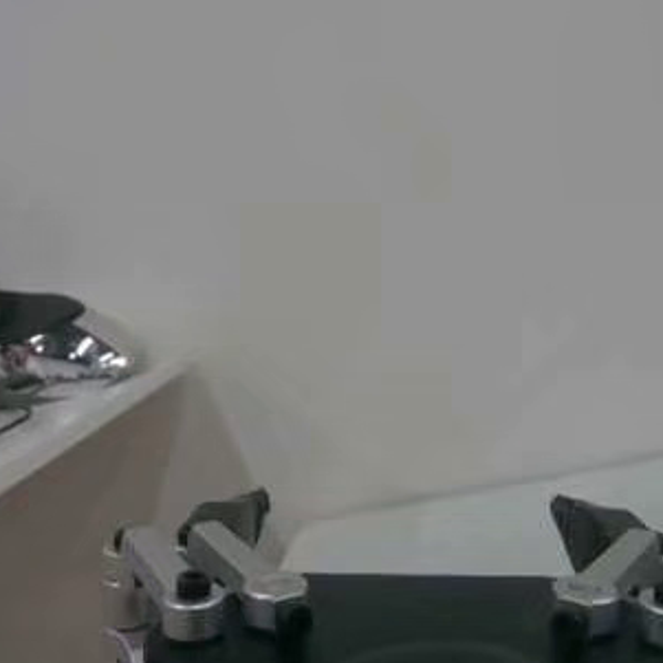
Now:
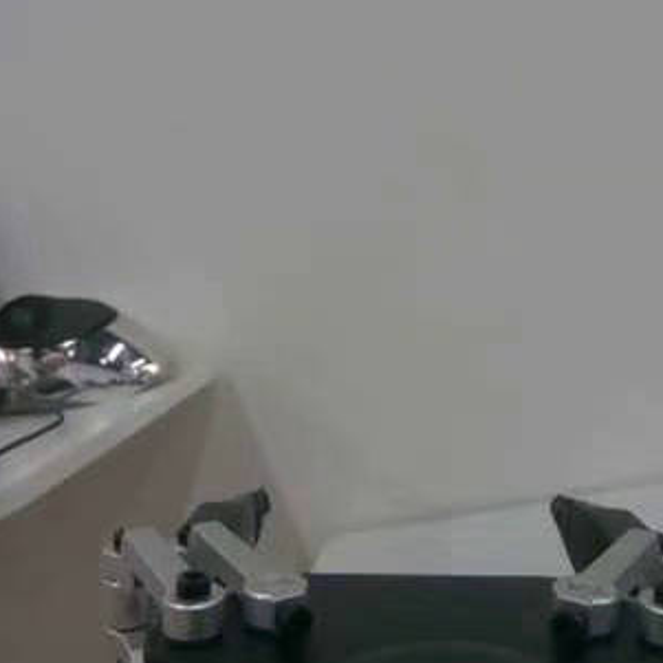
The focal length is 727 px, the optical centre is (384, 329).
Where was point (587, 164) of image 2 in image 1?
[547, 154]
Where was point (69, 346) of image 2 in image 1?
[37, 342]
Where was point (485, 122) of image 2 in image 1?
[447, 113]
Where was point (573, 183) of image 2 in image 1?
[534, 173]
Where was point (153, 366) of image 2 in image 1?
[121, 360]
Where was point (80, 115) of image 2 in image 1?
[43, 110]
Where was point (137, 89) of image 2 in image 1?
[100, 83]
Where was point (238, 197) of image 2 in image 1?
[204, 190]
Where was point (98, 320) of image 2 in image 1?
[65, 315]
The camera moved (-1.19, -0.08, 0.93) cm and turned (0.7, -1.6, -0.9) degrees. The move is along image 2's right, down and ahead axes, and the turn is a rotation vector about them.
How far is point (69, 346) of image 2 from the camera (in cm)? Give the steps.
In image 1: (37, 342)
Lens distortion: small
Without the rotation = (37, 342) rotated by (-0.7, 1.6, 0.9) degrees = (61, 345)
Disparity in x = 61 - 69 = -8 px, too small to triangulate
Depth ≈ 68.4 cm
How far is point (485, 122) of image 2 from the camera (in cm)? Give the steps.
In image 1: (447, 113)
Lens distortion: small
Without the rotation = (447, 113) rotated by (-0.7, 1.6, 0.9) degrees = (471, 123)
Disparity in x = 471 - 485 = -14 px
Pixels from centre = 471 - 384 = 87 px
Depth = (focal length × move right - pixels from centre × move ahead) / disparity = (727 × (-1.19) - 87 × 0.93) / (-14) = (-865.13 - 80.91) / (-14) = -946.04 / (-14) = 67.6 cm
